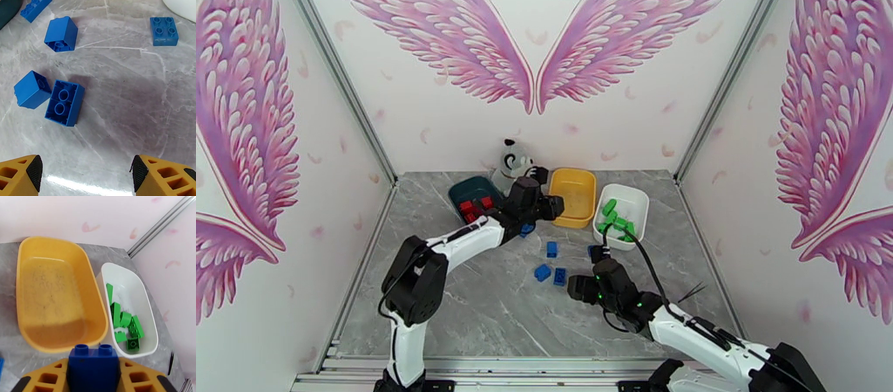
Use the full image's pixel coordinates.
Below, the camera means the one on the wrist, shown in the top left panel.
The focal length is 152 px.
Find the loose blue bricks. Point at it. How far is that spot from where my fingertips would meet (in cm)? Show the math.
Where the fingertips would meet: at (89, 163), depth ≈ 9.0 cm
Loose blue bricks: at (64, 102), depth ≈ 17.1 cm
Ahead = object depth − fingertip depth = 17.1 − 9.0 = 8.1 cm
Right of the fingertips ≈ -2.7 cm
Down from the fingertips ≈ -3.3 cm
Total distance = √(ahead² + right² + down²) = √(8.1² + (-2.7)² + (-3.3)²) = 9.2 cm
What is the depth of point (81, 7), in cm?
22.3
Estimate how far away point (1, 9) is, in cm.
25.2
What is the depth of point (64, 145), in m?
0.18
